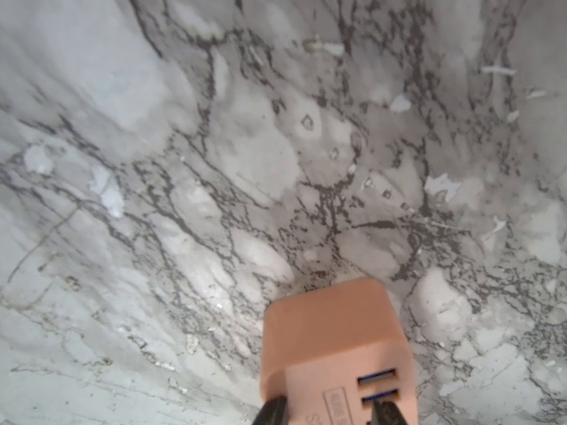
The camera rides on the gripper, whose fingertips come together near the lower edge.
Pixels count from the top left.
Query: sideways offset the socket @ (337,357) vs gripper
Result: About 0.1 in right.
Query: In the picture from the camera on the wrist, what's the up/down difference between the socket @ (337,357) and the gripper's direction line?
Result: 0.7 in up.
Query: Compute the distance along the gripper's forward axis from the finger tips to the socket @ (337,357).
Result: Close to 0.2 in.
